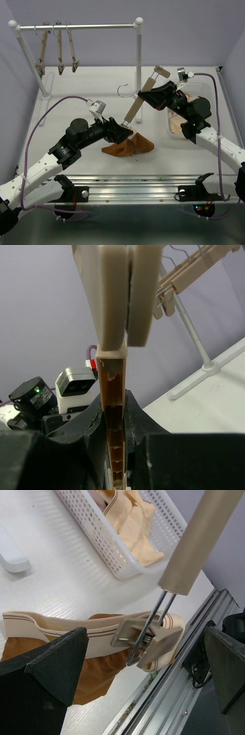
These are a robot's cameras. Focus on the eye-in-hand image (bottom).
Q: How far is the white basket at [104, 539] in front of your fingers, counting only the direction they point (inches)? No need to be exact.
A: approx. 11 in
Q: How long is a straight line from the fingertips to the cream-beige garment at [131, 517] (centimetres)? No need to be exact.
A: approx. 42 cm
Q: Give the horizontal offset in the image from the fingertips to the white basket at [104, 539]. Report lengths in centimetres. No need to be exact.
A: left by 9 cm
